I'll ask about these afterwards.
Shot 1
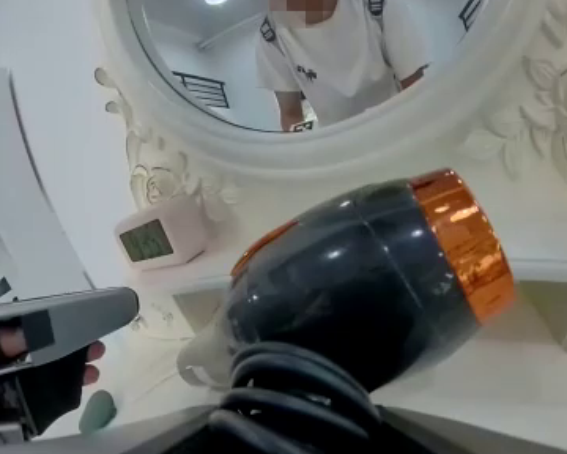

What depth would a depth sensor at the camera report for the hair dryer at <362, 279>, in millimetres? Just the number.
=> 71
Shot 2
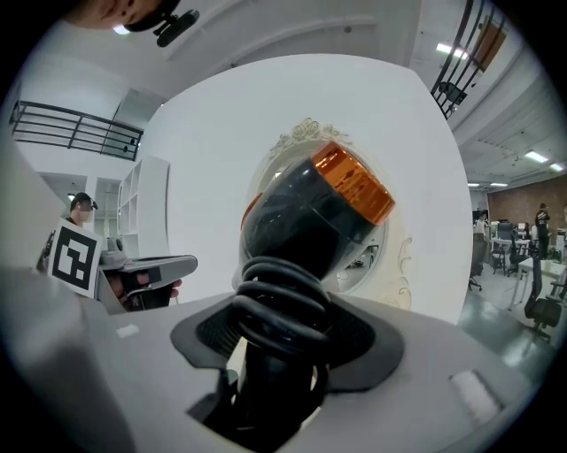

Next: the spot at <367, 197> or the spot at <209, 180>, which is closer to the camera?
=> spot at <367, 197>
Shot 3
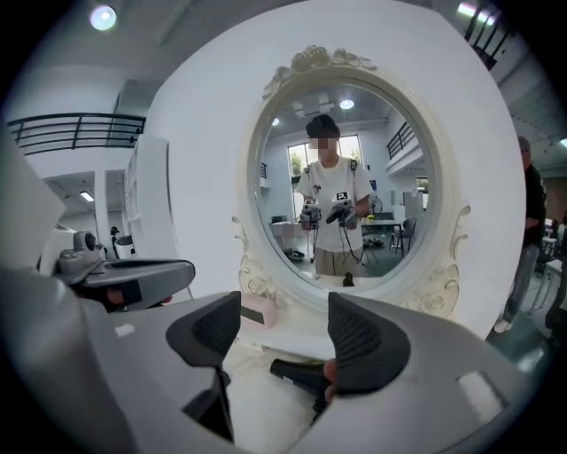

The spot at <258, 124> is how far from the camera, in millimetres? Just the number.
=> 314
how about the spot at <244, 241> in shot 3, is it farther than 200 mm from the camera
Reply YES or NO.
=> YES
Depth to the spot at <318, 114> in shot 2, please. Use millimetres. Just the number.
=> 422
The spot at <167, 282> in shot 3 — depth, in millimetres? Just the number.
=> 88
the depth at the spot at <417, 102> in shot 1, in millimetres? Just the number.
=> 187
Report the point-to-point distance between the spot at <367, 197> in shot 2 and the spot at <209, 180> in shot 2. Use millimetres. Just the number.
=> 764
